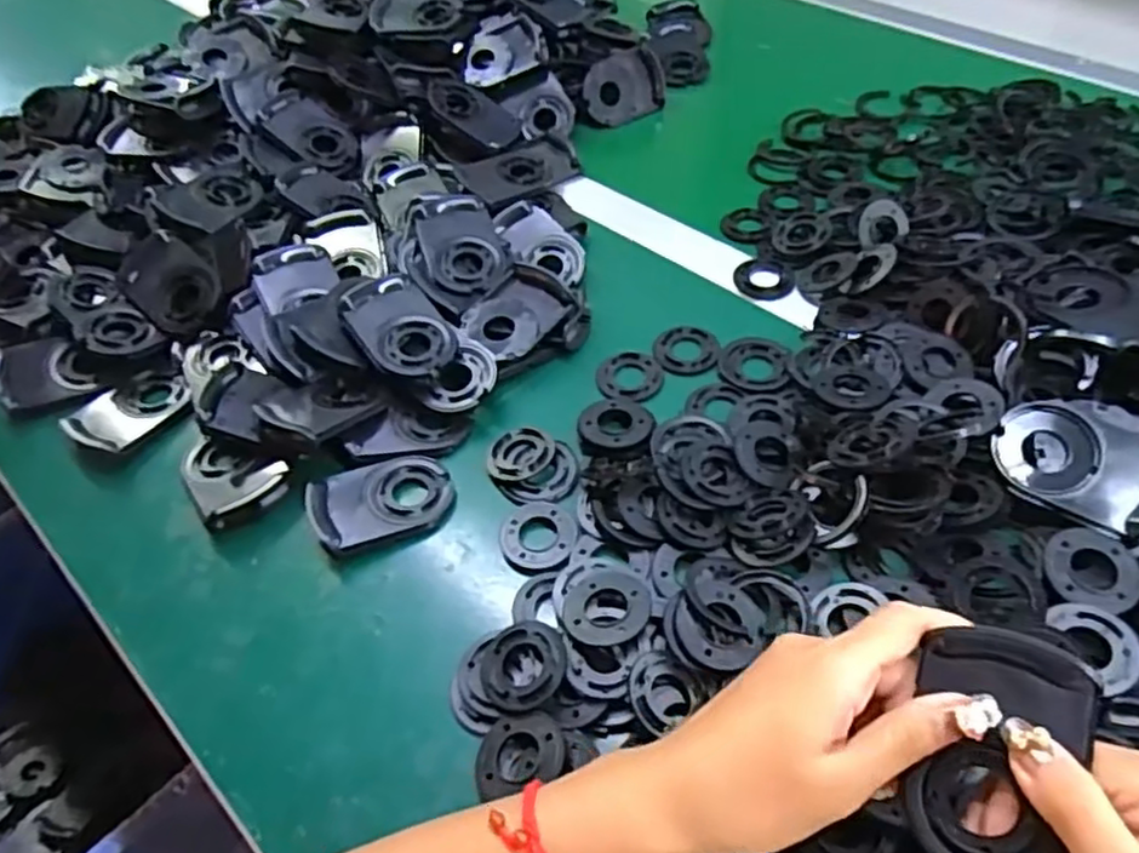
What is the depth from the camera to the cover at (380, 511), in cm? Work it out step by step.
Edges: (310, 522), (452, 483)
Actual size across the view: about 9.0 cm
Apparent size = sqrt((452 - 310)^2 + (522 - 483)^2) = 147 px
Focal length: about 800 px
Distance from the camera = focal length * actual size / apparent size = 800 * 9.0 / 147 = 49.0 cm
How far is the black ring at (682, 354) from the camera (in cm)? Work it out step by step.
Edges: (652, 351), (719, 351)
Actual size across the view: about 4.7 cm
Apparent size = 719 - 652 = 67 px
Distance from the camera = focal length * actual size / apparent size = 800 * 4.7 / 67 = 56.1 cm
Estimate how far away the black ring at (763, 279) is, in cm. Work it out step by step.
Edges: (733, 280), (794, 280)
Actual size across the view: about 4.5 cm
Apparent size = 794 - 733 = 61 px
Distance from the camera = focal length * actual size / apparent size = 800 * 4.5 / 61 = 59.0 cm
